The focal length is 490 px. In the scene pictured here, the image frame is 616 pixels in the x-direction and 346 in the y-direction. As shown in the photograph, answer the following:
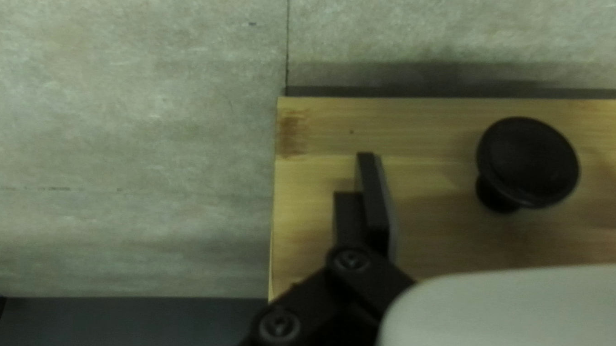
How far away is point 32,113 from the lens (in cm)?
21.0

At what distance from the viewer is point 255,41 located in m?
0.167

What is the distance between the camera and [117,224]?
339 mm

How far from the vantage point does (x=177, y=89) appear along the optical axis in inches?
7.66

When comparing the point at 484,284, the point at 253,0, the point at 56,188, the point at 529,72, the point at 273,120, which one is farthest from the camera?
the point at 56,188

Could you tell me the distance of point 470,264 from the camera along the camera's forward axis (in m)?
0.166

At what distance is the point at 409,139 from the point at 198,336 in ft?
1.517

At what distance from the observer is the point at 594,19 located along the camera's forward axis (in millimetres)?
159

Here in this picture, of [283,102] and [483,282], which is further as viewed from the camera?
[283,102]

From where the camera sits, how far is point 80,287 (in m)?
0.514

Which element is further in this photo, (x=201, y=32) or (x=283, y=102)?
(x=283, y=102)

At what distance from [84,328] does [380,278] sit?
555mm

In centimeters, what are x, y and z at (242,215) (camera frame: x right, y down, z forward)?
(-4.3, 2.8, 32.3)

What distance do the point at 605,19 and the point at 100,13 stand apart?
0.165 m

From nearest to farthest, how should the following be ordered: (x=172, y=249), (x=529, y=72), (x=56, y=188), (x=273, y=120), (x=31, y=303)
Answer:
(x=529, y=72) < (x=273, y=120) < (x=56, y=188) < (x=172, y=249) < (x=31, y=303)

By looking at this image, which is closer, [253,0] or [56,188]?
[253,0]

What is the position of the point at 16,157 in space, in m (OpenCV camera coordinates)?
(-0.147, -0.008, 0.247)

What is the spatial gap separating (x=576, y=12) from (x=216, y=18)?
0.117m

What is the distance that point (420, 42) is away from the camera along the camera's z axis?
16.9 cm

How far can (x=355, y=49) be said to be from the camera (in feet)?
0.565

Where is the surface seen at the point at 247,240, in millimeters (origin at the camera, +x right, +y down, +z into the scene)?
(-46, 51, 372)

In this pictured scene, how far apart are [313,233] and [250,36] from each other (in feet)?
0.233

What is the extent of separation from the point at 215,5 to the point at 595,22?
0.126 metres
